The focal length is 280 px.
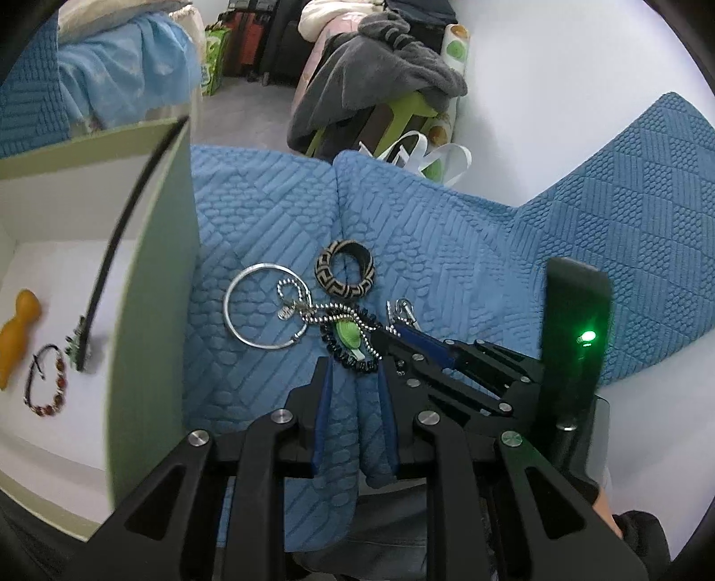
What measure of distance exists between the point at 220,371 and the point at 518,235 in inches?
18.52

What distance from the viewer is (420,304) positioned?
0.812 feet

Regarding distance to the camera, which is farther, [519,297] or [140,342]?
[519,297]

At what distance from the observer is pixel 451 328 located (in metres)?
0.252

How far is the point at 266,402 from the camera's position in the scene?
0.524ft

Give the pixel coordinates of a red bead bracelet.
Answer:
(49, 389)

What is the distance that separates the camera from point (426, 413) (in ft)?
0.258

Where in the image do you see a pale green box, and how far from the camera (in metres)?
(152, 277), 0.087 metres

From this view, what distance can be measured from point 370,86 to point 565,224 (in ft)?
1.711

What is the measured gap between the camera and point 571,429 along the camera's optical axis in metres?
0.072

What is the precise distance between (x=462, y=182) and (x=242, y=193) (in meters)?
0.702

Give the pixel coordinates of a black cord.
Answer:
[112,241]

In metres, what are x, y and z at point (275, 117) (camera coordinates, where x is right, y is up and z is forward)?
(-0.347, 0.784, 1.001)

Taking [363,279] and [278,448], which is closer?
[278,448]

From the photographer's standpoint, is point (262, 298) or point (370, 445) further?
point (262, 298)

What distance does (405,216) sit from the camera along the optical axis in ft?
0.967

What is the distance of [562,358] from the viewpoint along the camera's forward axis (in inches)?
3.00

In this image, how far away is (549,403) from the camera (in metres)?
0.081

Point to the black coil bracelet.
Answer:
(358,364)

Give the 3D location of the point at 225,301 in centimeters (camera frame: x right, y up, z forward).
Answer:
(-9.0, -0.5, 17.8)

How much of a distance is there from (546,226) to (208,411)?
51.0cm
